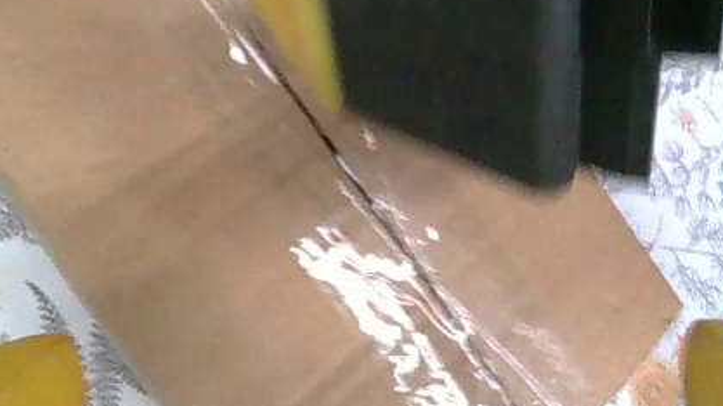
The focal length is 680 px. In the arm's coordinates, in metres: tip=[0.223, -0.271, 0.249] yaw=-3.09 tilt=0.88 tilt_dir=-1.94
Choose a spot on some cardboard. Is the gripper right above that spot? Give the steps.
Cardboard: pixel (380, 351)
Where the gripper would land: (243, 355)
Gap right in the picture ≈ 0.034 m
Gap up in the picture ≈ 0.001 m
Picture right, in the arm's axes = (cos(yaw), sin(yaw)) = (cos(-3.09), sin(-3.09)) = (-0.999, -0.052)
Picture up, in the arm's axes = (-sin(yaw), cos(yaw)) = (0.052, -0.999)
Move = gap right × picture right + gap up × picture up = 0.034 × (-0.999, -0.052) + 0.001 × (0.052, -0.999) = (-0.034, -0.003) m
Goal = tip + move = (0.223, -0.271) + (-0.034, -0.003) = (0.189, -0.274) m
Distance to move = √((-0.034)² + (-0.003)²) = 0.034 m
Lined up (within 0.02 m)? 0.034 ≥ 0.02, so no
